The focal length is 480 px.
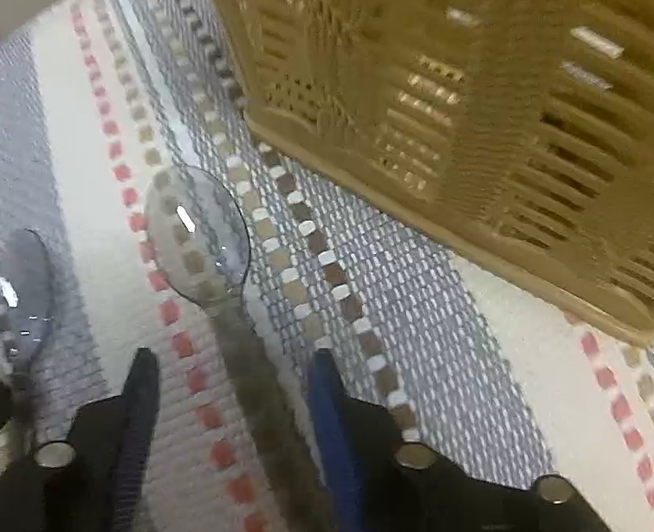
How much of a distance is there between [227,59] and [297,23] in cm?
9.8

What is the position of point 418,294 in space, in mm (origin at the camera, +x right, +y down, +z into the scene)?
(32, 10, 164)

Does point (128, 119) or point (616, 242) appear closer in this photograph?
point (616, 242)

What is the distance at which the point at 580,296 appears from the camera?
0.15 meters

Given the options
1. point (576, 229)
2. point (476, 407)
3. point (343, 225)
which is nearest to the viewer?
point (576, 229)

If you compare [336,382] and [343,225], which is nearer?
[336,382]

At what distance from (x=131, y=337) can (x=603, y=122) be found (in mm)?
159

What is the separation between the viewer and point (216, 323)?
0.16 meters

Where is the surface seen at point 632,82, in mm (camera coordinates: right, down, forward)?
(62, -34, 76)

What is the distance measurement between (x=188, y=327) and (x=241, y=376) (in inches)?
1.02

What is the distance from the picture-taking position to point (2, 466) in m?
0.14

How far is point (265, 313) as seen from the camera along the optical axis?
16.3cm

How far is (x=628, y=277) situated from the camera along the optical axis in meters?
0.13

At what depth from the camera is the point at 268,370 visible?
156mm

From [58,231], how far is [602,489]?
23.4 cm

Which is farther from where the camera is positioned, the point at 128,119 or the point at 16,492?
the point at 128,119

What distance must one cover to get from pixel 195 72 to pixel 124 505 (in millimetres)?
187

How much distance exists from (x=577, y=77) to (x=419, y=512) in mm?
86

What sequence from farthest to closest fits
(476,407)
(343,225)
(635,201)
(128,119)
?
1. (128,119)
2. (343,225)
3. (476,407)
4. (635,201)

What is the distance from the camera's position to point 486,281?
6.49 inches

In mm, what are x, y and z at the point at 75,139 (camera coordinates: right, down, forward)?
(-114, -58, 193)

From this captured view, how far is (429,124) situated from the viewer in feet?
0.41

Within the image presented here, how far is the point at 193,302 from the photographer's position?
0.542 feet
